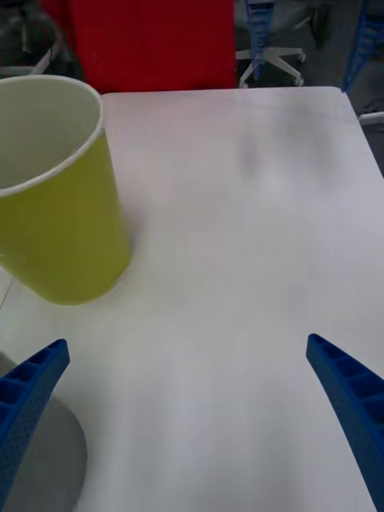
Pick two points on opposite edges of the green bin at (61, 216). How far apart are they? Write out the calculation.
Real size ≈ 28.5 cm
Edges: (65, 77), (65, 305)
Apparent size = 305 - 77 = 228 px
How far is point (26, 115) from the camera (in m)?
0.392
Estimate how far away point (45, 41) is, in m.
3.044
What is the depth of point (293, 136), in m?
0.631
